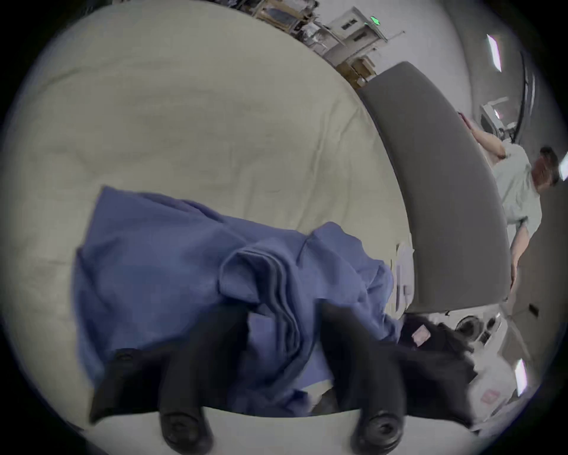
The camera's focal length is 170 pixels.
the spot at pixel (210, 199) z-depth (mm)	138
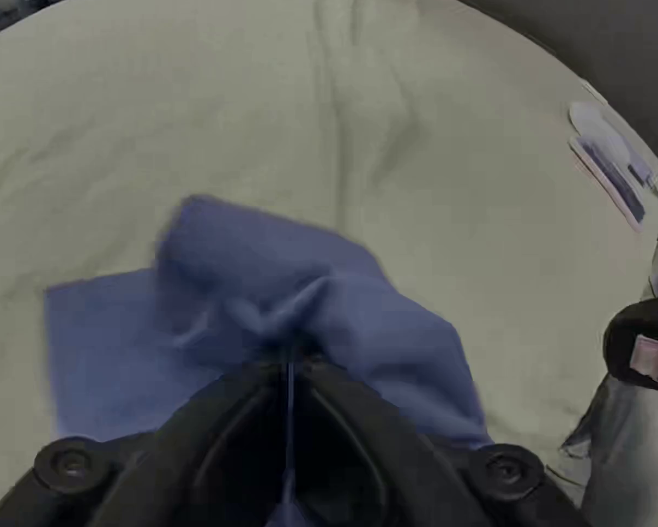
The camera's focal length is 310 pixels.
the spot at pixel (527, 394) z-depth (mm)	181
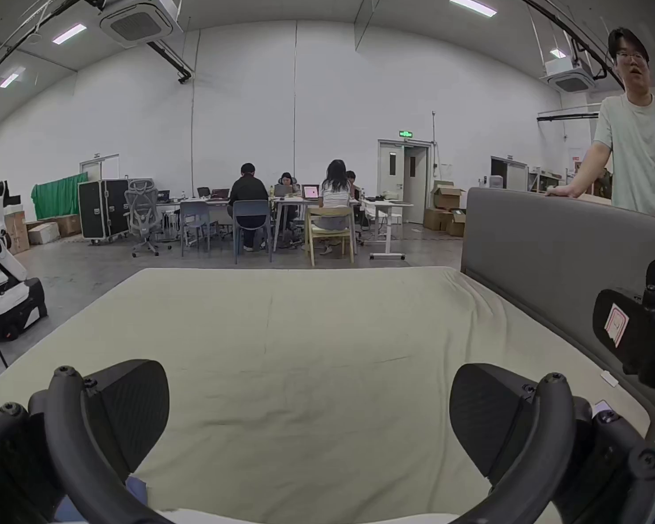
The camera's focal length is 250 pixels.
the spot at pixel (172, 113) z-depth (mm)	4784
